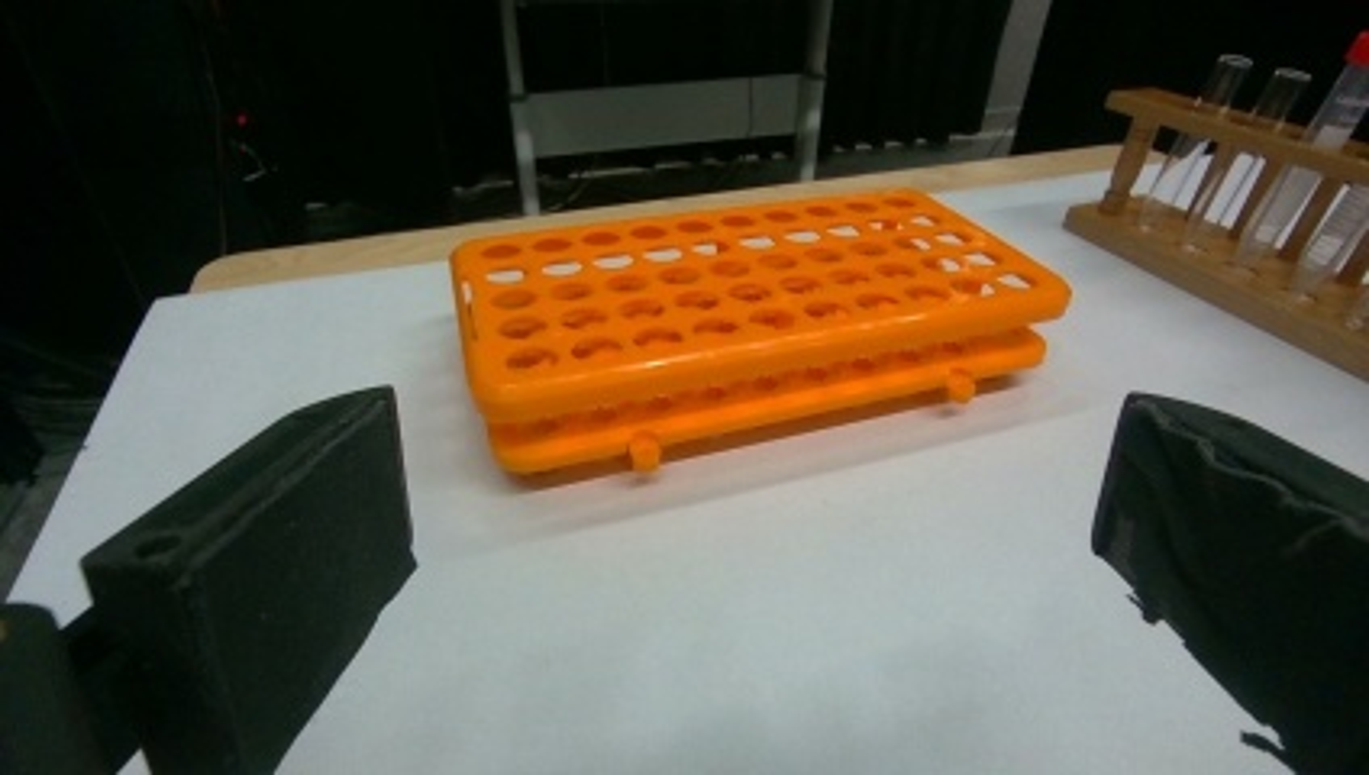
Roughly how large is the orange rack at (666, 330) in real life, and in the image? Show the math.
True size: about 23.9 cm
Edge pixels: (466, 366), (1065, 292)
Size in the image = sqrt((1065 - 466)^2 + (366 - 292)^2) = 604 px
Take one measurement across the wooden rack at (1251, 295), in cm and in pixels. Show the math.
True size: about 8.5 cm
Edge pixels: (1215, 300), (1276, 133)
Size in the image = sqrt((1276 - 1215)^2 + (300 - 133)^2) = 178 px
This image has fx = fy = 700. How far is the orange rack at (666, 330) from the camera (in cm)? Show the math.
Depth = focal length * true size / size in the image = 700 * 23.9 / 604 = 27.7 cm
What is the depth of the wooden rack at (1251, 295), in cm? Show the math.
Depth = focal length * true size / size in the image = 700 * 8.5 / 178 = 33.4 cm
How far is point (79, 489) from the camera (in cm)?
25.5
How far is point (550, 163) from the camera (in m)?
2.15
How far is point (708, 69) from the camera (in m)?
2.05
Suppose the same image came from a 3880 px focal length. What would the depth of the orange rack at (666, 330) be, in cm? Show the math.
Depth = focal length * true size / size in the image = 3880 * 23.9 / 604 = 153.5 cm
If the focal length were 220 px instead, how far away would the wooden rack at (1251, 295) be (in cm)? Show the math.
Depth = focal length * true size / size in the image = 220 * 8.5 / 178 = 10.5 cm
